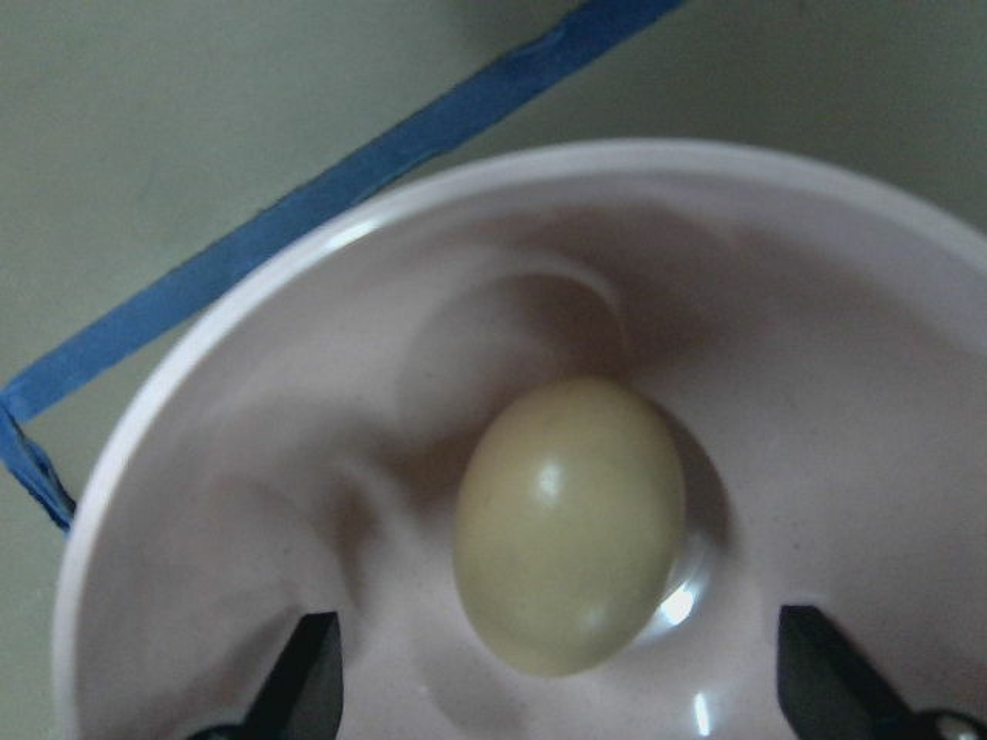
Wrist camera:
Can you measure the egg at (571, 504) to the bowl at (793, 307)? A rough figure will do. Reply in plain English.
Taking depth into account, the egg at (571, 504) and the bowl at (793, 307) are 0.06 m apart.
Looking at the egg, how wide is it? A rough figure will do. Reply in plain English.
For the egg, the width is 0.04 m.
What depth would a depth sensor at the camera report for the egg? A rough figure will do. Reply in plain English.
Measured from the camera, the egg is 0.13 m away.
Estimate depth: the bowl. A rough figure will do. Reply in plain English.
The depth at the bowl is 0.14 m.
